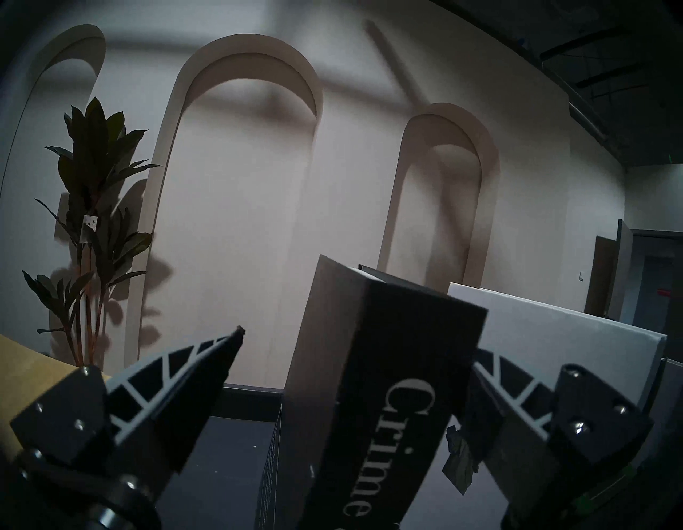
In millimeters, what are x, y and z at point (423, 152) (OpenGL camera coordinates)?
(616, 770, -1741)

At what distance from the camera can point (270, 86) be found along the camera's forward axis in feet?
4.791

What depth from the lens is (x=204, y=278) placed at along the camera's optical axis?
1473 millimetres

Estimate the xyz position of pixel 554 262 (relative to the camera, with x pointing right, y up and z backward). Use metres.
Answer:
(1.785, 0.005, -1.881)

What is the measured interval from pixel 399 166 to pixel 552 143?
4.614 feet

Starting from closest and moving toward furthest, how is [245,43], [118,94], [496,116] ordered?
[118,94]
[245,43]
[496,116]

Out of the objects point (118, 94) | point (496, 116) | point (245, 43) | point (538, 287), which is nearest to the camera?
point (118, 94)

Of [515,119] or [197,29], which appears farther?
[515,119]

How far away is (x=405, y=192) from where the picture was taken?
1.733 metres

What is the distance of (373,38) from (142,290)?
2.020 metres

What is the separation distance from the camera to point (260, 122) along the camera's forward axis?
1.467m

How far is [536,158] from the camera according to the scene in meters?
1.765

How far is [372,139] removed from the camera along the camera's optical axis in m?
1.445

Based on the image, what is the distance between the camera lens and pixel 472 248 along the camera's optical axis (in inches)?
72.31

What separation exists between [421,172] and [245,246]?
1267 millimetres

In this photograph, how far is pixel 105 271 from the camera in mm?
1085

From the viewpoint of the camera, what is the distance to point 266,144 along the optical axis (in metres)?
1.487

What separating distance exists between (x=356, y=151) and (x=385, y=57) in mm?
649

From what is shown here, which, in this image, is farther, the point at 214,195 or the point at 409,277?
the point at 409,277

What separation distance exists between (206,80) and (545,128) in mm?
2501

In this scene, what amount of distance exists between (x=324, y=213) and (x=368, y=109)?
66.2 cm

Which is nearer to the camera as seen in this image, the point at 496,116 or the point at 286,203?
the point at 286,203

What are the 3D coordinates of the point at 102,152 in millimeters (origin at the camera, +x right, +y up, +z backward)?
(-975, 464, -913)
